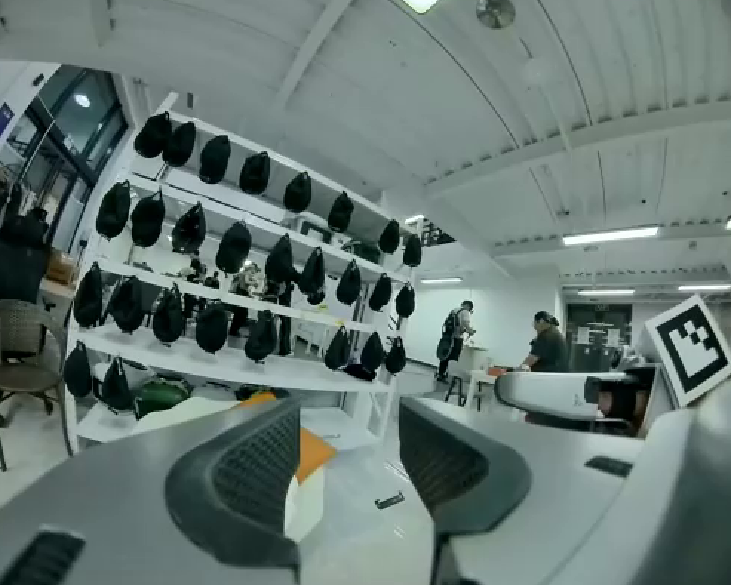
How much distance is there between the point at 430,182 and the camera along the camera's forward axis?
2.498 metres

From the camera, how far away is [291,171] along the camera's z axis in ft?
3.930

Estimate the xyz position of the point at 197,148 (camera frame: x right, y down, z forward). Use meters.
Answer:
(-1.027, -0.898, 1.024)

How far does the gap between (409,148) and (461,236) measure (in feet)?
4.898

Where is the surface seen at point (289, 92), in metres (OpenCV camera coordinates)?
(-0.599, -1.660, 1.405)

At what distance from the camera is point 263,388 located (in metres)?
1.394

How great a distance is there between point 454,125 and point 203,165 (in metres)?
2.000

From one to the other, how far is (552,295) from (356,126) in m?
4.266

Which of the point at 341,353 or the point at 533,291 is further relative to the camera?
the point at 533,291

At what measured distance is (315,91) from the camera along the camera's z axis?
5.000ft

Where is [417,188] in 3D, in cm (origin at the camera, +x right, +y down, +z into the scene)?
(64.4, -126.3, 255.7)

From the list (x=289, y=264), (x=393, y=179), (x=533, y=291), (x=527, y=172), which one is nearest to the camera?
(x=289, y=264)

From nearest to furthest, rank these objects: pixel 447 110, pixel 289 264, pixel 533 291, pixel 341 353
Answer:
pixel 289 264
pixel 341 353
pixel 447 110
pixel 533 291

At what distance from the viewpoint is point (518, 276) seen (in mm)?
4043

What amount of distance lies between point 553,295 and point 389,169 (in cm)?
371.5

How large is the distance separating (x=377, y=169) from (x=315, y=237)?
1.567 metres

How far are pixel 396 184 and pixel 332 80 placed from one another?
1351 millimetres

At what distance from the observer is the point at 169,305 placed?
77.4 centimetres

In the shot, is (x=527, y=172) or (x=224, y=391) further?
(x=527, y=172)

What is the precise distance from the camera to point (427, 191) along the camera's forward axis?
2.519 metres

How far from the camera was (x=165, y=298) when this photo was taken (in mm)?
777

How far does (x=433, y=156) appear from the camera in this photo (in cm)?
209.0

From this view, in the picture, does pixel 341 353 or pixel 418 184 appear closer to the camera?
pixel 341 353
